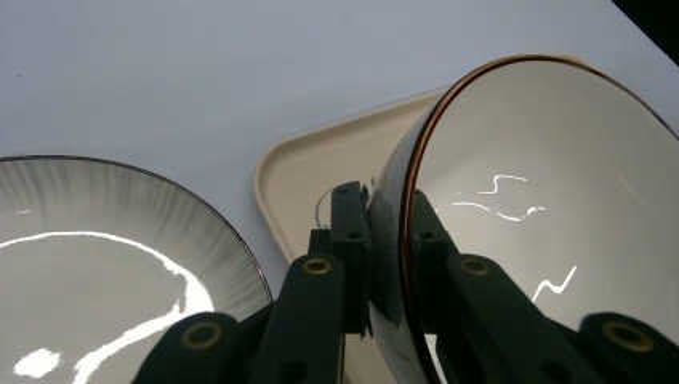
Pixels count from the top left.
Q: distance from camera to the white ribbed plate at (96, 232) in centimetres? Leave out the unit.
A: 16.0
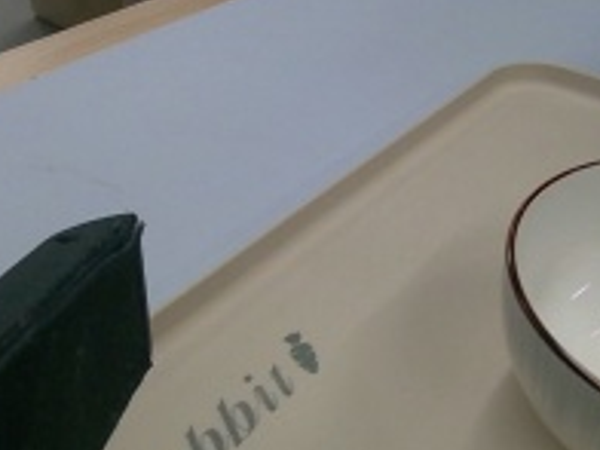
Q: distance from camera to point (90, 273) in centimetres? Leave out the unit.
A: 7.9
